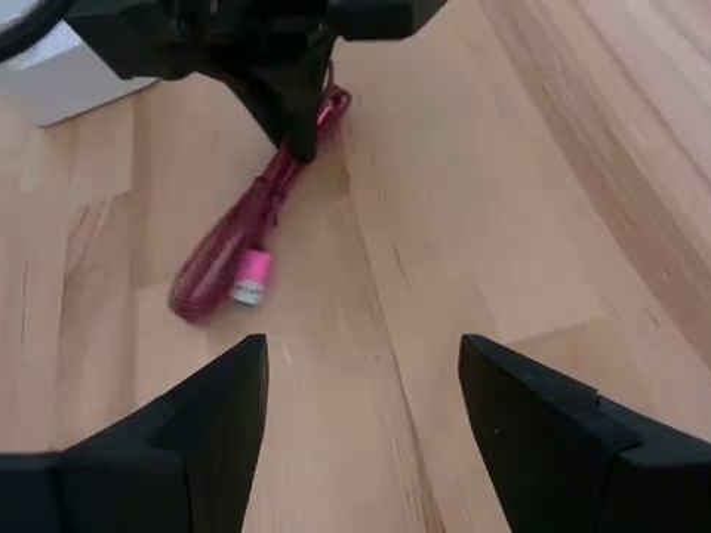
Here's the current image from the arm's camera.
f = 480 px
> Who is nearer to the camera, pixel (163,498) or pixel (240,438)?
Looks like pixel (163,498).
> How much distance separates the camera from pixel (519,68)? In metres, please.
0.287 m, roughly.
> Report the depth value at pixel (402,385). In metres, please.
Roughly 0.213 m.
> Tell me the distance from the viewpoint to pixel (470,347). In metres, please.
0.102 m.
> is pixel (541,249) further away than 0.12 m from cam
yes
